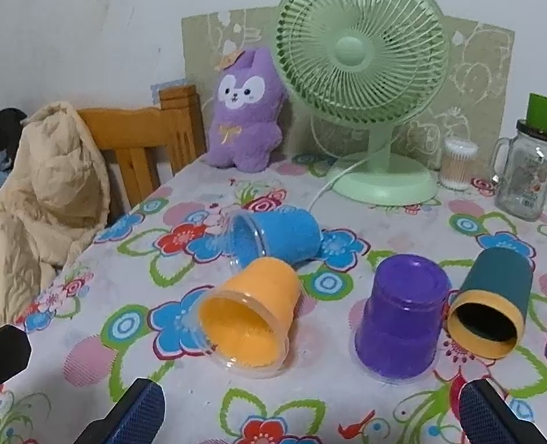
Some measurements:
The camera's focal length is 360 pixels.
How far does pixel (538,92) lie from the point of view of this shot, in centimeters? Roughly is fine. 45 centimeters
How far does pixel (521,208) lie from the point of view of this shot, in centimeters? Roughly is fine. 43 centimeters
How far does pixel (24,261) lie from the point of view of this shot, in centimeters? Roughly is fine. 49 centimeters
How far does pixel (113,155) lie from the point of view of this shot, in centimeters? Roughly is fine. 82 centimeters
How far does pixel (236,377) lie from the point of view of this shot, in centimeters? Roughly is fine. 26 centimeters
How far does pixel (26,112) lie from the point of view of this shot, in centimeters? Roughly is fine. 85 centimeters
